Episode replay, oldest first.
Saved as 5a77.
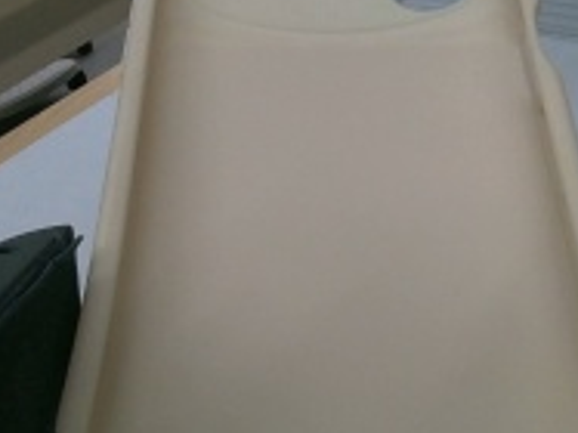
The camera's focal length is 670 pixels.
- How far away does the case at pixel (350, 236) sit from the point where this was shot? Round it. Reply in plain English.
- The camera is 4 inches from the case at pixel (350, 236).
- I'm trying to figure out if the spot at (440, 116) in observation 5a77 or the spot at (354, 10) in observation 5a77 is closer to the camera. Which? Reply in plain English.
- Looks like the spot at (440, 116) in observation 5a77.
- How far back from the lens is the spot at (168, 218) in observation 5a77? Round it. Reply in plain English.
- 4 inches.
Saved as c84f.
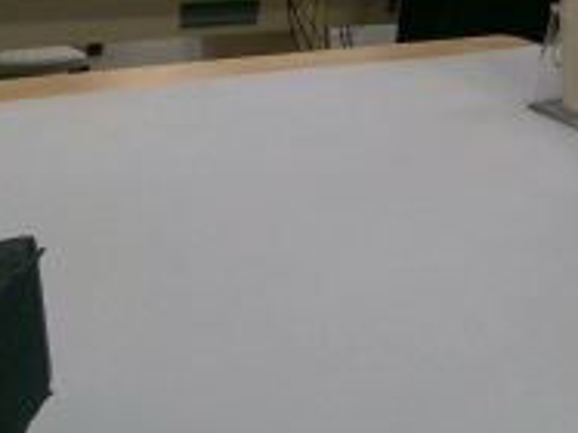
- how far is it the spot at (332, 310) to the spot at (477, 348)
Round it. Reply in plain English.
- About 2 inches, straight-line.
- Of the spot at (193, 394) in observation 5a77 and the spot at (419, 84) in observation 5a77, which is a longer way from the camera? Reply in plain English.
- The spot at (419, 84) in observation 5a77, it's more distant.
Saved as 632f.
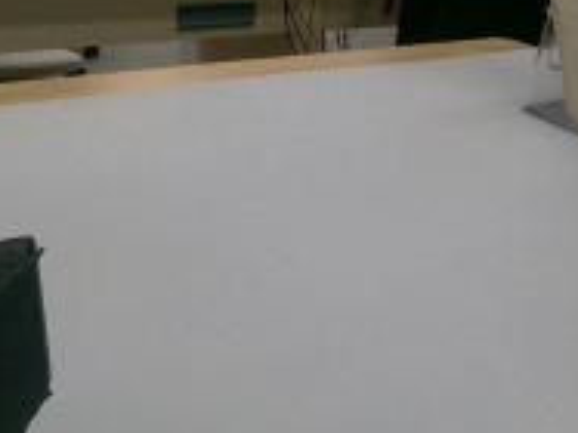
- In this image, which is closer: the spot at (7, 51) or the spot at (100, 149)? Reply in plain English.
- The closer one is the spot at (100, 149).
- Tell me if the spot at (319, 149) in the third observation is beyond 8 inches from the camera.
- Yes.
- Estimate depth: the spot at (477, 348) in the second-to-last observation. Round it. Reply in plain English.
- Estimated at 10 inches.
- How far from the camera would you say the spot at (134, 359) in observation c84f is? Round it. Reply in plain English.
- I'd say 9 inches.
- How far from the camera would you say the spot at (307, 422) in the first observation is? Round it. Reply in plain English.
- The depth is 4 inches.
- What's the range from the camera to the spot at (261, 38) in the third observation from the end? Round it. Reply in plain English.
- About 5 inches.
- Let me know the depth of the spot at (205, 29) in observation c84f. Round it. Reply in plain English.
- It's 64 inches away.
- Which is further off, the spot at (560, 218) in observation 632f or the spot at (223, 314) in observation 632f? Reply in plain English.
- The spot at (560, 218) in observation 632f lies farther out.
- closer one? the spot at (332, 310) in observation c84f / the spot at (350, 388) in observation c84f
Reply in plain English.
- Looks like the spot at (350, 388) in observation c84f.
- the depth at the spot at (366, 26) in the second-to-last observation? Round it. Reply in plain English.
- Maybe 73 inches.
